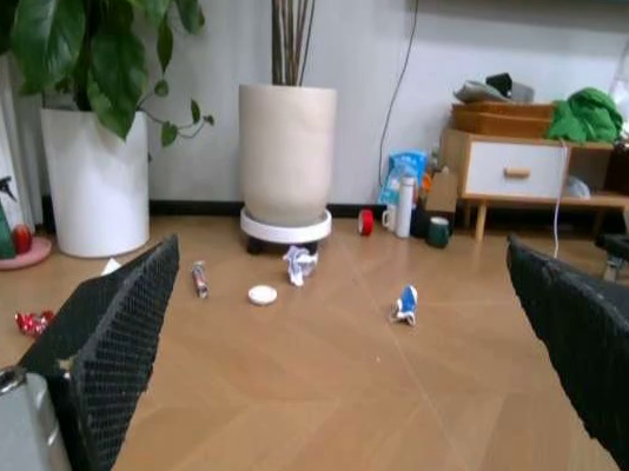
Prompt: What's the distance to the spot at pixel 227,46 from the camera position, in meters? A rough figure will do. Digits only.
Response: 1.81

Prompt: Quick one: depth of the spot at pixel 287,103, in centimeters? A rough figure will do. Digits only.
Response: 138

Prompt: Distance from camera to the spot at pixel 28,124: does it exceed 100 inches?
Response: no

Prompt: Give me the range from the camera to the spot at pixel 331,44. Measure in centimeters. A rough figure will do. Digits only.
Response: 186

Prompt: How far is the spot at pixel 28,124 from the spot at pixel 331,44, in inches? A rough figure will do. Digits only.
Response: 54

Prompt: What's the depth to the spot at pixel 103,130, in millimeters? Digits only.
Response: 1333

